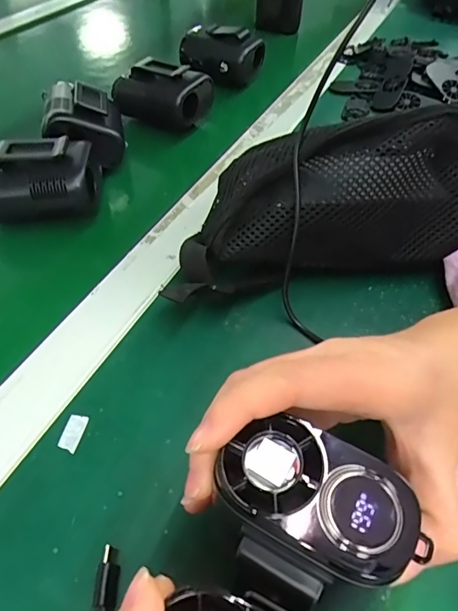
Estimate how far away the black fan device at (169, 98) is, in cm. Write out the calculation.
Edges: (115, 80), (210, 109)
Physical span ~ 9.8 cm
Apparent span = sqrt((210 - 115)**2 + (109 - 80)**2) = 99 px
Focal length ~ 440 px
Depth = focal length * physical span / apparent span = 440 * 9.8 / 99 = 43.6 cm
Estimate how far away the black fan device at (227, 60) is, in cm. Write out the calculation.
Edges: (179, 53), (265, 53)
Physical span ~ 9.9 cm
Apparent span = 265 - 179 = 86 px
Depth = focal length * physical span / apparent span = 440 * 9.9 / 86 = 50.7 cm
